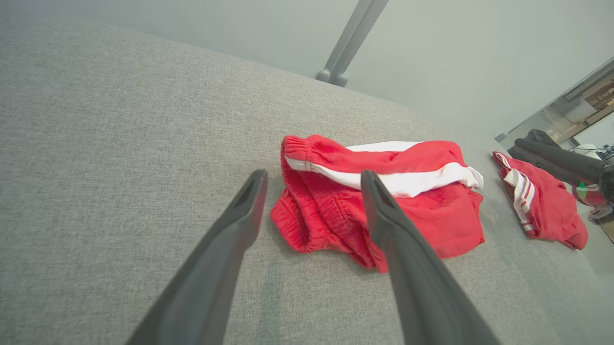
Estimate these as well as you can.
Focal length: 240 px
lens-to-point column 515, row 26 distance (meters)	0.65
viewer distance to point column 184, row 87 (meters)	0.24
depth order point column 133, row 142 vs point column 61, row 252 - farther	point column 133, row 142
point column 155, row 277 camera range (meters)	0.14
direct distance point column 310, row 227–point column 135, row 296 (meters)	0.11
